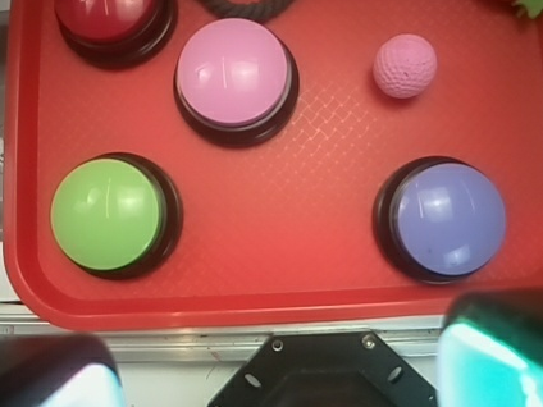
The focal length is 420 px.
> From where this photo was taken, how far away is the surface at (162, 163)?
12.6 in
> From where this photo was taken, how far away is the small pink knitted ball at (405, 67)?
11.7 in
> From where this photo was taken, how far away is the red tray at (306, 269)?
12.1 in
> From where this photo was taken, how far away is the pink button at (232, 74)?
11.3 in
